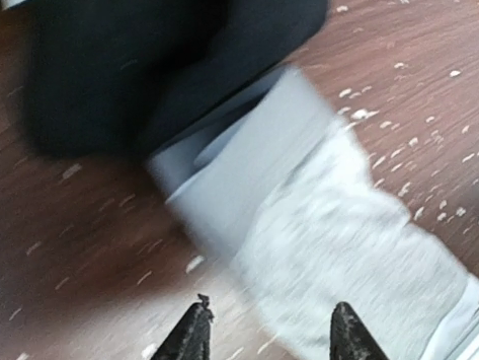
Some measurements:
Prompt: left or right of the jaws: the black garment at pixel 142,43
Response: Left, no doubt.

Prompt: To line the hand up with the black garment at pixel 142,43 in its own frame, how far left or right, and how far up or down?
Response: You'd move 5.0cm left and 7.0cm up.

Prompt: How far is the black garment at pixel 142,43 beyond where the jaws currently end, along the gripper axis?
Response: Around 6.5cm forward.

